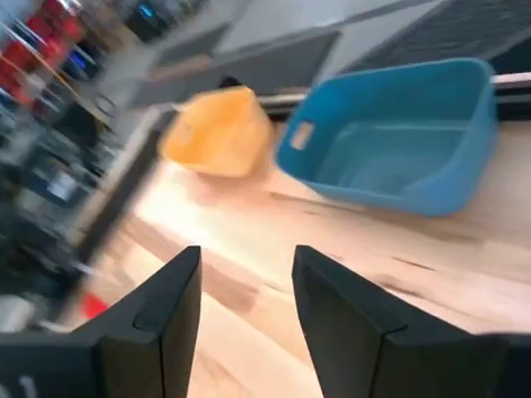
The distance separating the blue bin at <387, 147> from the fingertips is 27 cm.
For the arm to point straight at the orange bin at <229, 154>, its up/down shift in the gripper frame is 4 cm down.
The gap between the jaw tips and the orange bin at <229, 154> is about 32 cm.
